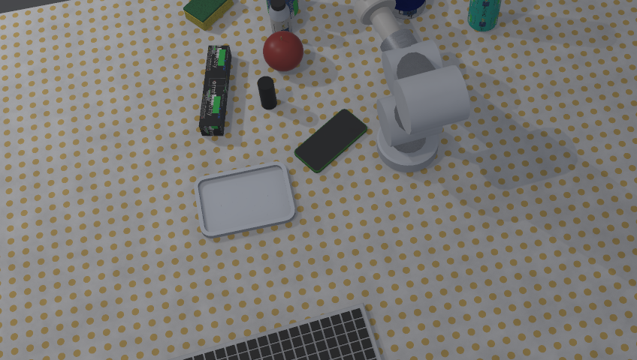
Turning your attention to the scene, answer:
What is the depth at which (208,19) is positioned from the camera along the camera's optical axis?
1.882m

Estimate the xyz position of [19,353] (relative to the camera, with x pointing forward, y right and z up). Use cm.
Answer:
(158.2, -52.9, -30.8)

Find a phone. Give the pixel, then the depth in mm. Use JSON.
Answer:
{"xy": [330, 140], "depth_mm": 1745}

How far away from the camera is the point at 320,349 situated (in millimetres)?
1538

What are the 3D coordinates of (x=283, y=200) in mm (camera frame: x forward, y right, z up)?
(1694, -66, -39)

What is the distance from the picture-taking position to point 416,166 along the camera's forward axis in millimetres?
1689

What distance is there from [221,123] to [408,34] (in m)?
0.407

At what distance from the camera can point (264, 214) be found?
1682 millimetres

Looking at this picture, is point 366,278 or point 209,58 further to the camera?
point 209,58

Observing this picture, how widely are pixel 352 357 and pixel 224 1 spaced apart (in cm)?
81.6

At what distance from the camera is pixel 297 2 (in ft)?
6.207

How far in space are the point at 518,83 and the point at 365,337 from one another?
2.031 ft

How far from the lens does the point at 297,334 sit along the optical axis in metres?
1.553

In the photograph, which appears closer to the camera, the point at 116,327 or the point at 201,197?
the point at 116,327

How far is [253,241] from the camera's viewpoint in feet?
5.449

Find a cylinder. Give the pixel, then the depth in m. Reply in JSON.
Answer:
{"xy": [267, 92], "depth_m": 1.742}

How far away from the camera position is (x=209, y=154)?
1.754 metres

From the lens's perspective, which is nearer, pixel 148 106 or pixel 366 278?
pixel 366 278

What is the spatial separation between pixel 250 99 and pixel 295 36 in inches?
6.16
